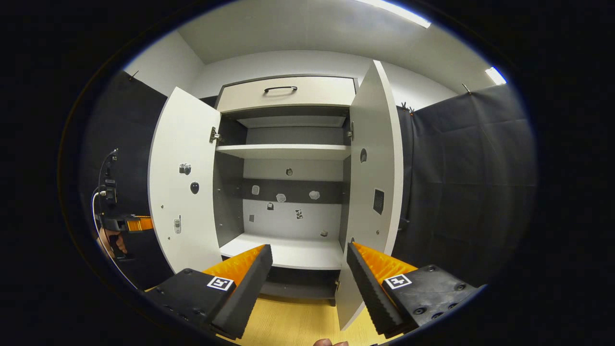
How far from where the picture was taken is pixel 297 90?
0.437 meters

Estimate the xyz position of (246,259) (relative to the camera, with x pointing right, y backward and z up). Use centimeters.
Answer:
(-5.2, -10.5, -7.9)

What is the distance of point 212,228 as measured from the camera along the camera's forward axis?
0.419 m

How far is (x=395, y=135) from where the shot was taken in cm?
17.8

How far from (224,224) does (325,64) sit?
1.569 meters

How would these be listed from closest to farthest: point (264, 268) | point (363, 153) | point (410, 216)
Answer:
point (264, 268) < point (363, 153) < point (410, 216)

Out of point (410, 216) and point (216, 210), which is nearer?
point (216, 210)

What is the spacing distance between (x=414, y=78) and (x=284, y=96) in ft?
5.533

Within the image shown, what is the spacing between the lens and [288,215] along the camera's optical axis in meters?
0.714

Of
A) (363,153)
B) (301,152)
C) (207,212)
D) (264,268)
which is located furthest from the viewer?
(301,152)

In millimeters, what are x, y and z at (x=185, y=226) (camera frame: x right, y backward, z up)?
(-326, -288, -149)

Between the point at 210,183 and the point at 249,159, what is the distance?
1.040ft

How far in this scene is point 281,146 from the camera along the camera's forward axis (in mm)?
453

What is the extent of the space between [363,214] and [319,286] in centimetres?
50.5

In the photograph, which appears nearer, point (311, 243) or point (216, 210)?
point (216, 210)

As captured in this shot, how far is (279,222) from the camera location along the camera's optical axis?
0.713m

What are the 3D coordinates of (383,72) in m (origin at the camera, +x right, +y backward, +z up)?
(0.129, -0.183, 0.205)

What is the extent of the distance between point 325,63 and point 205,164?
4.628ft

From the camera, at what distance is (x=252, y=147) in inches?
17.89

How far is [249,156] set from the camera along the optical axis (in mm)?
625

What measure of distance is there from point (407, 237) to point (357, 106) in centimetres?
105.1

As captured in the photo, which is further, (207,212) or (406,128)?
(406,128)

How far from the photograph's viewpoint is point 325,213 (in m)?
0.714
